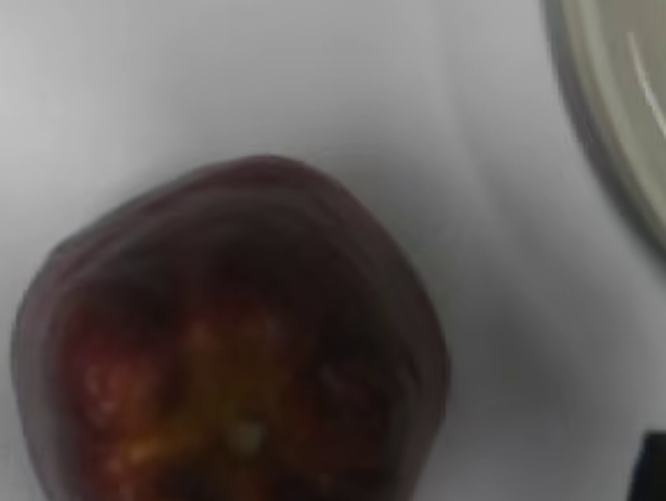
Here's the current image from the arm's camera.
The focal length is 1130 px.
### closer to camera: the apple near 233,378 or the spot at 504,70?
The apple near 233,378.

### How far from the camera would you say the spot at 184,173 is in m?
0.234 m.

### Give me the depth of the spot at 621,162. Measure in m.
0.238 m.

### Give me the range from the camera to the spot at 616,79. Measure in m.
0.233 m.

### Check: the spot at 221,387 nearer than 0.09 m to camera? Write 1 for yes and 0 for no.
0

